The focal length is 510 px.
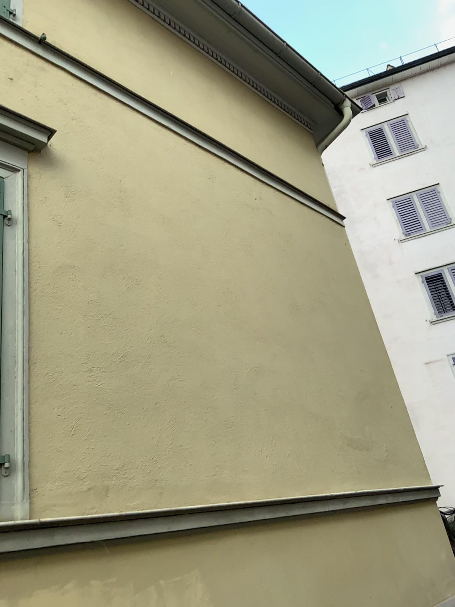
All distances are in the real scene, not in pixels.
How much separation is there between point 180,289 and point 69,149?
1090 mm

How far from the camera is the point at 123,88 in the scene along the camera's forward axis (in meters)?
3.78

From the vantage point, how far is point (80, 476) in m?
2.23

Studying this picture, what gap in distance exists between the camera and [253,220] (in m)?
4.33

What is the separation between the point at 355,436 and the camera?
397 centimetres

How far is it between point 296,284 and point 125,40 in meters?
2.45

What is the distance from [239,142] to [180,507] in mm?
3503

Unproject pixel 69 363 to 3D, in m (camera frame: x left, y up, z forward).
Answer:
(0.77, -0.29, 2.44)

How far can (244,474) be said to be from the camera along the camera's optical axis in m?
2.95

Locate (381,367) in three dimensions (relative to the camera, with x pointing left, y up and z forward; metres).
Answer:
(-1.45, -0.62, 4.80)

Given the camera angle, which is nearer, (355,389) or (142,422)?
(142,422)

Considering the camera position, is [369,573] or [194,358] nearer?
[194,358]

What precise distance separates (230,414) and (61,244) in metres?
1.40

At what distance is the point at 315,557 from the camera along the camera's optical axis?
3.05 meters

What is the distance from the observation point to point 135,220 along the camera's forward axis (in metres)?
3.23

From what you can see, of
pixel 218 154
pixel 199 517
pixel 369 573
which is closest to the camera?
pixel 199 517

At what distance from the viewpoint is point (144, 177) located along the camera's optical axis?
138 inches

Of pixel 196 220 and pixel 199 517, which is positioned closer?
pixel 199 517

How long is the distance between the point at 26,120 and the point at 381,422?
3.54 metres

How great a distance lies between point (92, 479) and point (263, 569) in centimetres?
112

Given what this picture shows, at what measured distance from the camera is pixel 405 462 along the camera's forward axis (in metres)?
4.42

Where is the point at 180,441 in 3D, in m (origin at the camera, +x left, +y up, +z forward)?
(0.26, -0.75, 2.72)

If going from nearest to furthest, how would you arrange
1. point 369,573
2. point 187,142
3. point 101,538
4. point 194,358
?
point 101,538 < point 194,358 < point 369,573 < point 187,142
